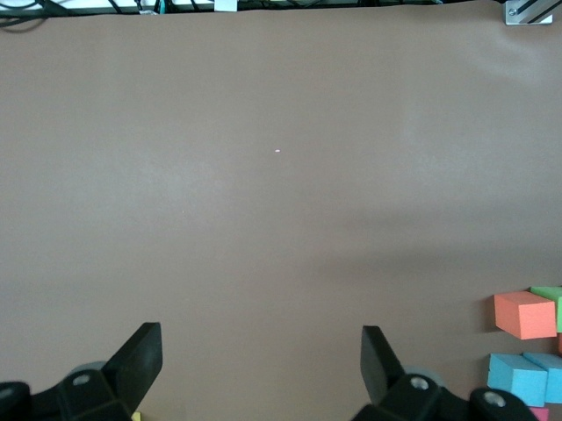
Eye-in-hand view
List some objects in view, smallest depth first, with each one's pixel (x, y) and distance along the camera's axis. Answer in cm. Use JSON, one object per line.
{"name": "orange cube", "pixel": [525, 315], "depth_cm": 55.3}
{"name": "blue cube", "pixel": [515, 374], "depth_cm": 56.2}

